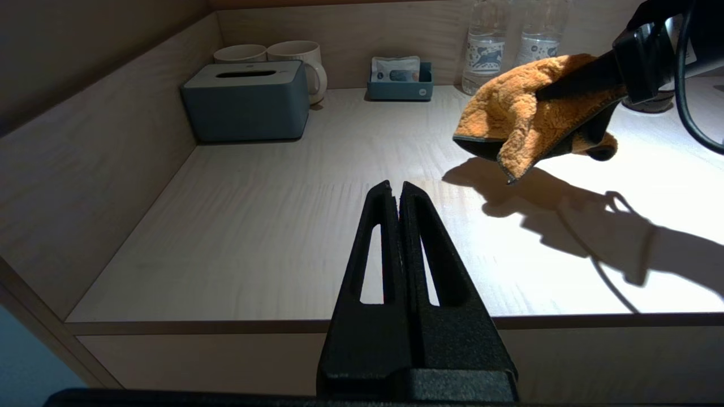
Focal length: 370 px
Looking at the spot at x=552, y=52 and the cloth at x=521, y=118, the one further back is the spot at x=552, y=52.
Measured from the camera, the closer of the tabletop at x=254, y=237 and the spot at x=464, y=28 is the tabletop at x=254, y=237.
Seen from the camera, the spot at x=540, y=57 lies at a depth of 614 mm.
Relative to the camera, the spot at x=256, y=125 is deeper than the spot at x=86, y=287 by 196 mm.
